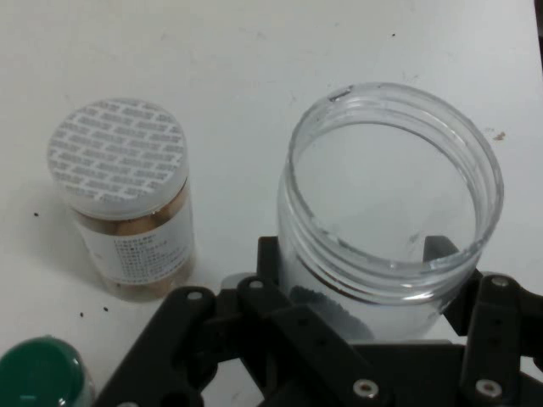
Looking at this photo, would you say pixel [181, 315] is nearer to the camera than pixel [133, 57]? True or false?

True

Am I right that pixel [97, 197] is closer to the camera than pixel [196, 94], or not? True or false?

True

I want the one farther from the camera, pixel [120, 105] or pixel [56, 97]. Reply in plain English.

Looks like pixel [56, 97].

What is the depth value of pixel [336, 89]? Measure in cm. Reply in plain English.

It's roughly 44 centimeters from the lens.

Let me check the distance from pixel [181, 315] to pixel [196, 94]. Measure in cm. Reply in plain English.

The distance is about 32 centimeters.

